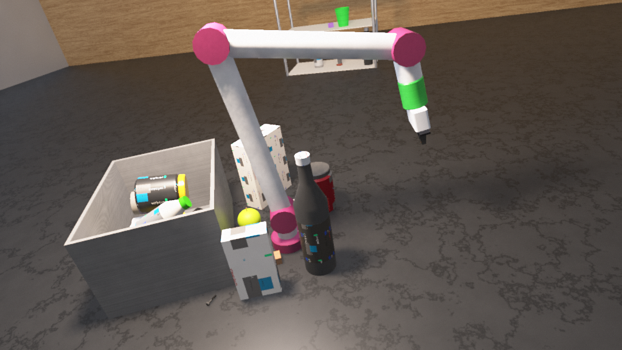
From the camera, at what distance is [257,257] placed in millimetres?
782

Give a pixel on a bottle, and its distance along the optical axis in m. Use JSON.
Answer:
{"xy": [313, 221], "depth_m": 0.786}

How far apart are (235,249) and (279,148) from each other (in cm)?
46.4

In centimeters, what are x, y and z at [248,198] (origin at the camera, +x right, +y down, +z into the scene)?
(-19.4, 7.5, 115.1)

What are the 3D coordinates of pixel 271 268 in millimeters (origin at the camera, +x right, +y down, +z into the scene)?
(-87, 204, 802)

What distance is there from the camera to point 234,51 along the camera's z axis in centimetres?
71.4

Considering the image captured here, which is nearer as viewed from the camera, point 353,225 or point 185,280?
point 185,280

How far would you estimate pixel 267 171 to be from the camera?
84.6 cm

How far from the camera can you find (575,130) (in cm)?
129.6

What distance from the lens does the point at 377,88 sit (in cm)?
201.3

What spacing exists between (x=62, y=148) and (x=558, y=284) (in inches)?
84.65

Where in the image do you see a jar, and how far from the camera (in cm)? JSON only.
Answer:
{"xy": [159, 190], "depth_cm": 87.7}

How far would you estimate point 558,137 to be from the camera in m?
1.266

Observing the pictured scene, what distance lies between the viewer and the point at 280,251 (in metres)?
0.946

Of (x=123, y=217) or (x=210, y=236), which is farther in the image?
(x=123, y=217)

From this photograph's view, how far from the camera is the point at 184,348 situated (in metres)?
0.745

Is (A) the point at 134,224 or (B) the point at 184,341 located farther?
(A) the point at 134,224

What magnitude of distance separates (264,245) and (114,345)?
0.381 m

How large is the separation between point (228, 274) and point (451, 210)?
2.007 feet

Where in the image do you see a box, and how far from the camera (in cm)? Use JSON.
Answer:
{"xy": [251, 260], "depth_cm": 78.5}
